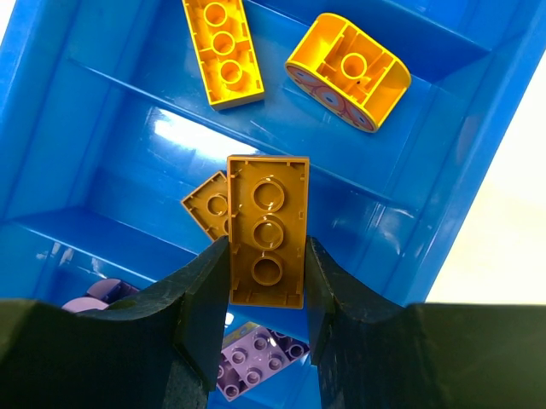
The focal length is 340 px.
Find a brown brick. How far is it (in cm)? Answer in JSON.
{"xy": [266, 217], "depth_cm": 13.1}
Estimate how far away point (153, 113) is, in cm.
20.8
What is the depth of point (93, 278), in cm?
21.9
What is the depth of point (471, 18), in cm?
19.4
